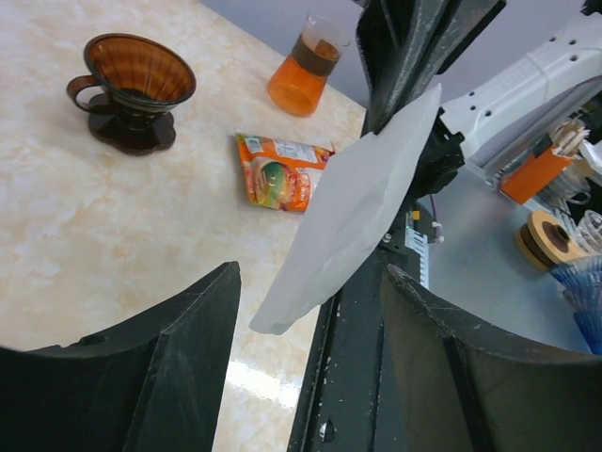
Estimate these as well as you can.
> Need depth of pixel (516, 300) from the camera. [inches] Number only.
23.5
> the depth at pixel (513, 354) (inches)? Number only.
2.5
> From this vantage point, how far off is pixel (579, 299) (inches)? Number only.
24.7
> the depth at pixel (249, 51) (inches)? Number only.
25.5
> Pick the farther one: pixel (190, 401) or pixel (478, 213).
pixel (478, 213)
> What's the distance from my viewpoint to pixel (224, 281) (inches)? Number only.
4.9
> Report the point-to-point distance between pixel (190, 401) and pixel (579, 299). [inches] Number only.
29.1
